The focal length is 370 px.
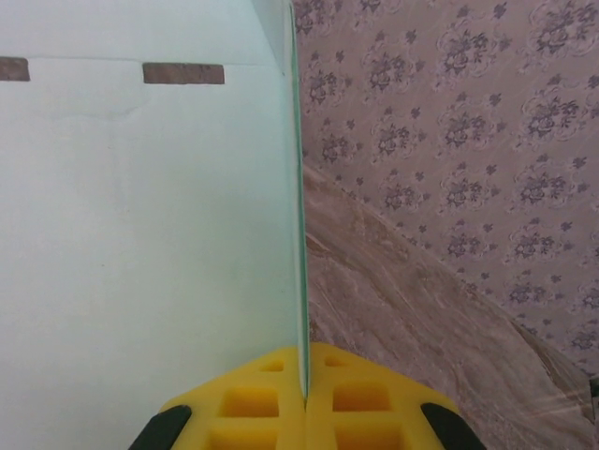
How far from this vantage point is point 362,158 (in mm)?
515

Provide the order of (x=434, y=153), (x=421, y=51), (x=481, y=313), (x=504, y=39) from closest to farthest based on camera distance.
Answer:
(x=504, y=39), (x=421, y=51), (x=434, y=153), (x=481, y=313)

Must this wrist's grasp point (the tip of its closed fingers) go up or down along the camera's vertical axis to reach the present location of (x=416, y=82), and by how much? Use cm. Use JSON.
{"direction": "up", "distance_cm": 20.4}

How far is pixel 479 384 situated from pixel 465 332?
6.5 centimetres

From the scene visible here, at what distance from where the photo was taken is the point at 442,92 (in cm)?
42.2

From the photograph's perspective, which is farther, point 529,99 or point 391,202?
point 391,202

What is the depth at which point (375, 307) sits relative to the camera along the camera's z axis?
1.427 feet

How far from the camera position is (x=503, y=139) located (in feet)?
1.385

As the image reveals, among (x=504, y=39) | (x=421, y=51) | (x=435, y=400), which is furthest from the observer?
(x=421, y=51)

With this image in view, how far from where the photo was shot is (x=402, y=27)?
40.2 cm

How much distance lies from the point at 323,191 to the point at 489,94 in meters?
0.232

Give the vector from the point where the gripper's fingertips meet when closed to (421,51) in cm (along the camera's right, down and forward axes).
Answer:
(13.5, -23.1, 31.4)

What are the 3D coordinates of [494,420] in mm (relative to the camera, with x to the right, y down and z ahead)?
(222, 223, 414)

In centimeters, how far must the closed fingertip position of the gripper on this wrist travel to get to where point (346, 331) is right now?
32.0

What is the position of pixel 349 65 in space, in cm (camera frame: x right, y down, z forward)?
(6.0, -19.8, 45.0)

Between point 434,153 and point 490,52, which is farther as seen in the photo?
point 434,153

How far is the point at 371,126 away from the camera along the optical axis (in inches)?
19.03

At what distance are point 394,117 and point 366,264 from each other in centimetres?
19.0

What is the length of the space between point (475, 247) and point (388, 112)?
22.8cm

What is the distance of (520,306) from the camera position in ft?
1.774

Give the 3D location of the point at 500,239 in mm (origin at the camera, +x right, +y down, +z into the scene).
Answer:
(272, 19, 495)

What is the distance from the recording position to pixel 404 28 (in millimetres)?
402

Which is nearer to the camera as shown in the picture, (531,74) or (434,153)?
(531,74)

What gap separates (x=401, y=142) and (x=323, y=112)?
0.113 metres

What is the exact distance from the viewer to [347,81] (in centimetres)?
46.2

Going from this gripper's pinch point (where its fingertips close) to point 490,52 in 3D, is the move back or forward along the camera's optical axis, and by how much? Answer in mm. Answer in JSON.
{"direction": "forward", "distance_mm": 287}

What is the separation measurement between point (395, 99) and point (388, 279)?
0.226m
